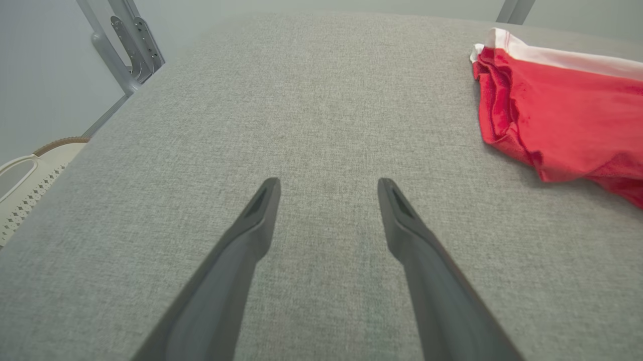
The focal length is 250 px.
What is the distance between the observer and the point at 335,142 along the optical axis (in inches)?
6.66

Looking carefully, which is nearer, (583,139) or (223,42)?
(583,139)

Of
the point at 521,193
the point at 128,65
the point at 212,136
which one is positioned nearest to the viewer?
the point at 521,193

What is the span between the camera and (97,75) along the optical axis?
591 millimetres

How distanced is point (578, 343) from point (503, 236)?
0.055 meters

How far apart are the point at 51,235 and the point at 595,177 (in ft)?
1.073

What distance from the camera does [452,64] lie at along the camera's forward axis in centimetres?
23.1

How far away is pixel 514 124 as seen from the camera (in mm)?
161

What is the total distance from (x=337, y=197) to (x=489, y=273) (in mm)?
85

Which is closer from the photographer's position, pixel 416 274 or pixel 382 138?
pixel 416 274

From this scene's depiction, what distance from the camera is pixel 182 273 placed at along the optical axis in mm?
121

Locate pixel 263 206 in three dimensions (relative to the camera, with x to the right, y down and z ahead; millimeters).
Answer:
(-20, 12, 87)

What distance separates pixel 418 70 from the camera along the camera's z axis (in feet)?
0.731

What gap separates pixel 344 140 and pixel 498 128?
10.7 centimetres

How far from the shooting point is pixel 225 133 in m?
0.179

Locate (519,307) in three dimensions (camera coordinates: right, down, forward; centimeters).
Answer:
(9.3, 6.4, 11.2)

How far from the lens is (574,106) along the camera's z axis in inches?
7.03

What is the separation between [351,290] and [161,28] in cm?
89.2

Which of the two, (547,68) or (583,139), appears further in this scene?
(547,68)

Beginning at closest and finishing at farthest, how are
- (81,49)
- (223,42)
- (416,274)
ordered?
(416,274) < (223,42) < (81,49)

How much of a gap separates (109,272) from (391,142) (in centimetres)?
18.0

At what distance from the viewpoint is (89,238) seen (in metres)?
0.134

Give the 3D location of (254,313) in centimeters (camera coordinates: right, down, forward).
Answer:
(-3.1, 6.5, 11.1)
